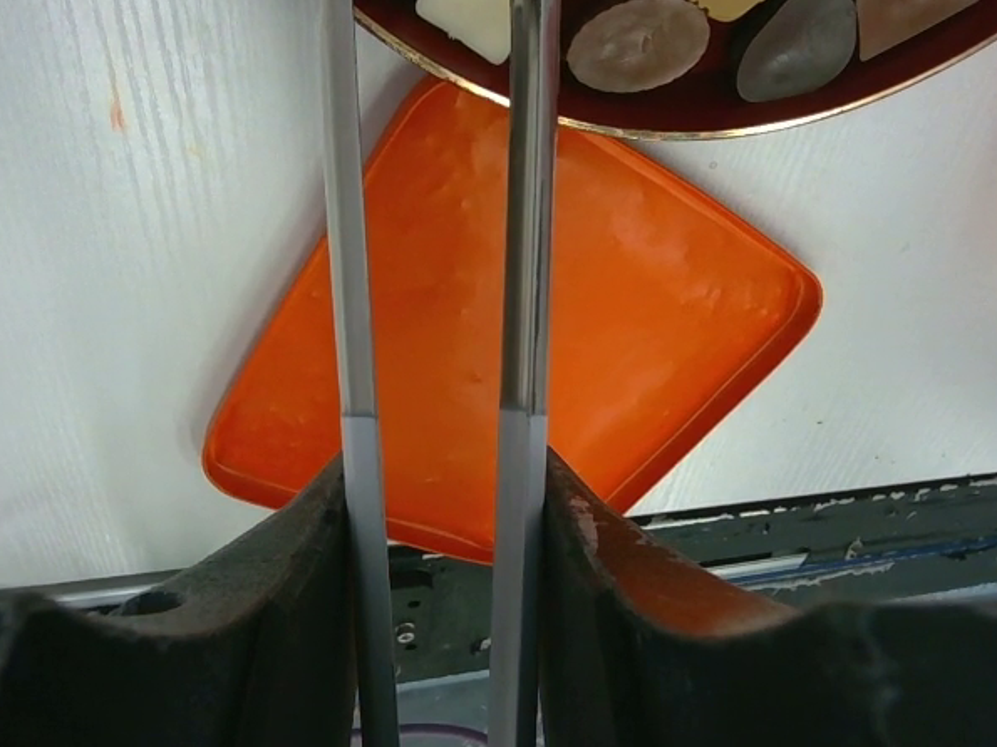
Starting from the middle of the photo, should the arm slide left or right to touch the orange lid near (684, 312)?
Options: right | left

right

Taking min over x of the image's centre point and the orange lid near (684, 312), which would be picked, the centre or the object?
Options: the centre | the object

the centre

